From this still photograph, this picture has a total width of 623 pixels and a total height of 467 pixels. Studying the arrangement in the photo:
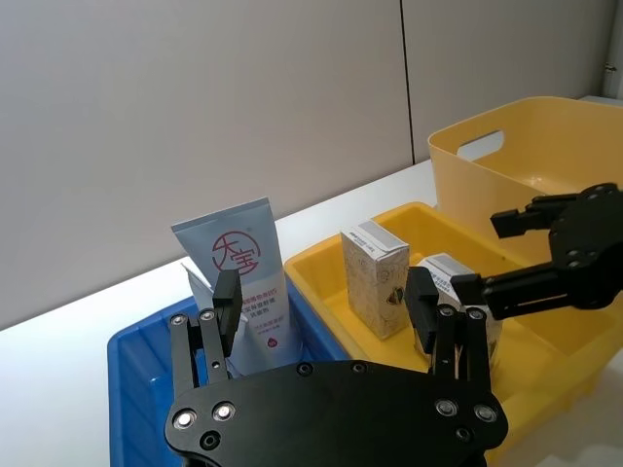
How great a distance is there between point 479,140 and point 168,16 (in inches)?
23.18

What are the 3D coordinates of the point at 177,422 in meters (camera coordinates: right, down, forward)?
(-0.039, 0.056, 0.112)

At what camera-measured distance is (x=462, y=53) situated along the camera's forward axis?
23.92 inches

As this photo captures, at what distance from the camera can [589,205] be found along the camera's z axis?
0.653ft

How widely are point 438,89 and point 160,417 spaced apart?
0.601 meters

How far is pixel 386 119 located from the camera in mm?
610

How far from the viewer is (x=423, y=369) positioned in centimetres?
33.8

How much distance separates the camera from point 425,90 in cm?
61.4

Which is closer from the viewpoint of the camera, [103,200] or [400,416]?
[400,416]

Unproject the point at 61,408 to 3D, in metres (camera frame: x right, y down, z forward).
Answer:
(-0.249, 0.174, 0.379)

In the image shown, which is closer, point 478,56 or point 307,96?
point 307,96

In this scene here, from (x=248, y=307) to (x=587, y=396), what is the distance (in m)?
0.277

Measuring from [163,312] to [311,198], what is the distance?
32.0cm

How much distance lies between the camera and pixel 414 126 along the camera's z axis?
2.102ft

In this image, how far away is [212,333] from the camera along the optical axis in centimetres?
15.1

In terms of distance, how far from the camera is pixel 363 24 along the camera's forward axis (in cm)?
52.1

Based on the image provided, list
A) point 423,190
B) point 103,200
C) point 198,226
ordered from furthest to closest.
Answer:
point 423,190 > point 103,200 > point 198,226
